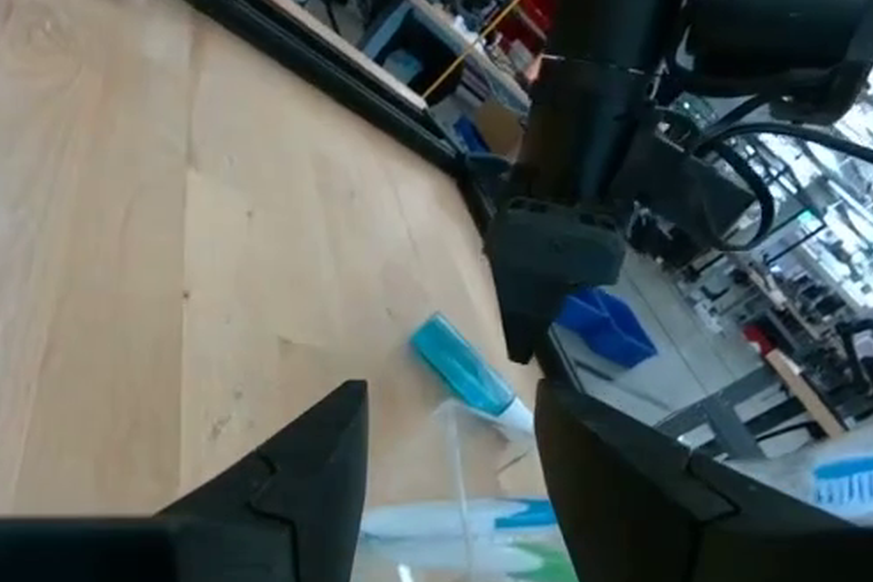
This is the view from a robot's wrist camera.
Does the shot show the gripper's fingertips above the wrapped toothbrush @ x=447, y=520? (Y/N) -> Y.
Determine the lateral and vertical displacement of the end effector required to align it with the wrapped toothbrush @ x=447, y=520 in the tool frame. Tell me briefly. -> Go 0.7 cm to the right and 8.2 cm down.
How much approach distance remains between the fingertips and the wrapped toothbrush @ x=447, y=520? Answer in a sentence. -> The forward offset of the wrapped toothbrush @ x=447, y=520 from the gripper's fingertips along the gripper's axis is 6.1 cm.
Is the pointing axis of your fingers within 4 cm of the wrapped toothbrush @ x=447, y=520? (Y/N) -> N
